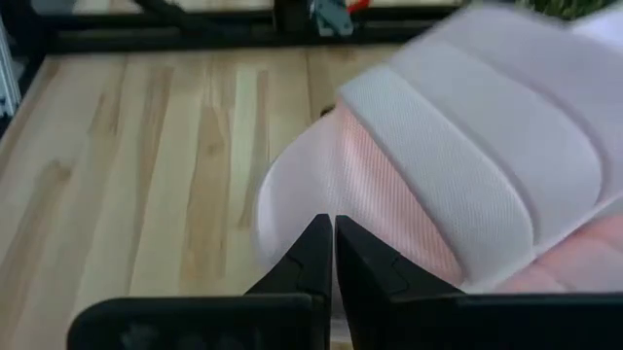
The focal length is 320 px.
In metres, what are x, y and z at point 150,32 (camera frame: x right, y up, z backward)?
(-0.233, 0.204, -0.460)

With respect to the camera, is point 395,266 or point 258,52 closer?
point 395,266

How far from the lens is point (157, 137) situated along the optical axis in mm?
382

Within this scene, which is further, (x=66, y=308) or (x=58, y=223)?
(x=58, y=223)

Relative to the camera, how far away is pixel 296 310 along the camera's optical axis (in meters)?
0.035

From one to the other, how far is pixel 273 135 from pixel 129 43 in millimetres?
264

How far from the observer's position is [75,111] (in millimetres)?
401

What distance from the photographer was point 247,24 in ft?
1.545

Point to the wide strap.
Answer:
[467, 166]

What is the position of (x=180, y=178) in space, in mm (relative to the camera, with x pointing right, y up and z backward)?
(-144, -7, -353)

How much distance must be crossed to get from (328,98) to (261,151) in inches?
4.68

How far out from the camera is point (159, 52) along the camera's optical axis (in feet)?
1.518

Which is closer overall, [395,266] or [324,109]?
[395,266]

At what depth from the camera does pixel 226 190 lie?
13.63 inches

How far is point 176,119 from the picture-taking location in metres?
0.398

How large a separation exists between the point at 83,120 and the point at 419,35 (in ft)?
1.572

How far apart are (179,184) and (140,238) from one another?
0.223 feet

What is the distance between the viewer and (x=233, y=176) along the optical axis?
356 mm
